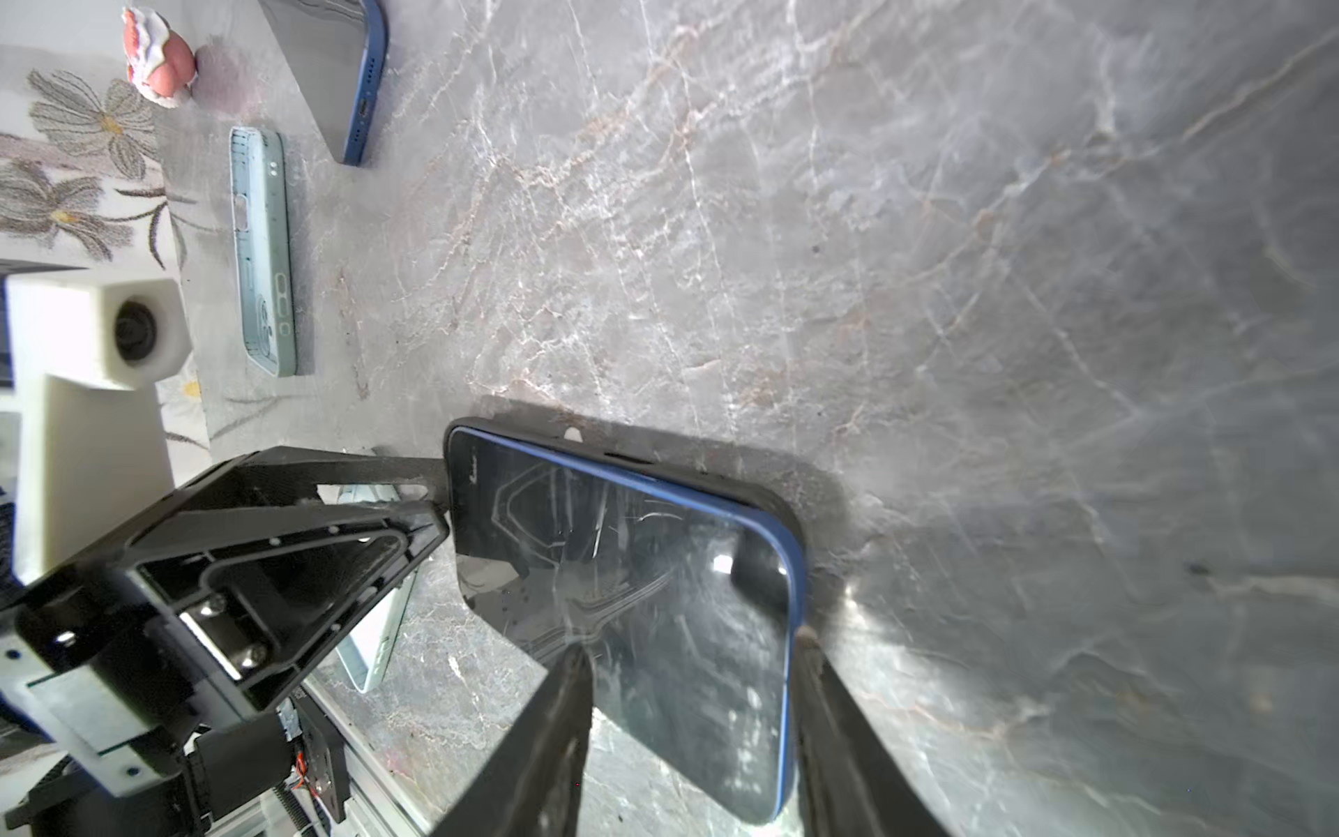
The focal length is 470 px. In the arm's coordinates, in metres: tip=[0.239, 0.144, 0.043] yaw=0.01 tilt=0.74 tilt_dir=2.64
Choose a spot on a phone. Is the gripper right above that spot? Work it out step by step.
Phone: pixel (634, 559)
Spot straight below the gripper: (742, 617)
Gap right in the picture ≈ -0.034 m
Gap up in the picture ≈ 0.004 m
Picture right, in the arm's axes = (cos(yaw), sin(yaw)) = (cos(0.01), sin(0.01)) = (1.000, 0.010)
Picture up, in the arm's axes = (-sin(yaw), cos(yaw)) = (-0.010, 1.000)
Move = gap right · picture right + gap up · picture up = -0.034 · (1.000, 0.010) + 0.004 · (-0.010, 1.000) = (-0.034, 0.004) m
Target = tip + move = (0.239, 0.144) + (-0.034, 0.004) = (0.205, 0.148) m
Distance to move = √((-0.034)² + 0.004²) = 0.034 m
Lined up (within 0.02 m)? 0.034 ≥ 0.02, so no
